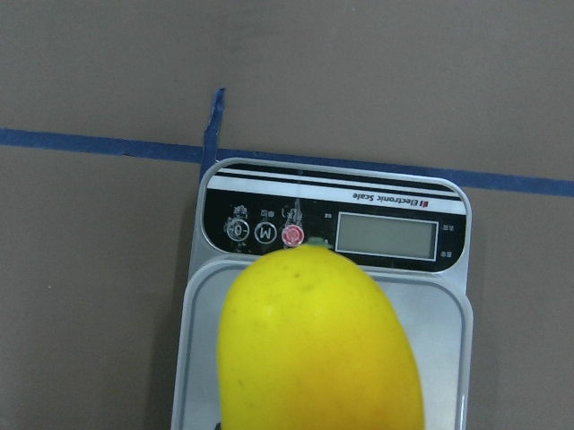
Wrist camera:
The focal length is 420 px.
[request] What's the distance from my viewpoint to the mango located at (324, 349)? Reply in plain English.
[reply] Estimated at 11.9 centimetres.
[request] What's the distance from my viewpoint to the surface at (555, 39)? Reply in plain English.
[reply] Estimated at 24.9 centimetres.
[request] What's the distance from my viewpoint to the surface at (145, 391)? Reply in plain English.
[reply] Estimated at 23.6 centimetres.
[request] What's the distance from my viewpoint to the surface at (6, 193)? Reply in plain English.
[reply] Estimated at 23.7 centimetres.
[request] What's the distance from my viewpoint to the surface at (558, 328)? Reply in plain English.
[reply] Estimated at 24.4 centimetres.
[request] What's the distance from my viewpoint to the surface at (301, 189)? Reply in plain English.
[reply] Estimated at 21.9 centimetres.
[request] What distance is the surface at (511, 246) from the camera at? Reply in plain English.
[reply] 24.4 centimetres or so.
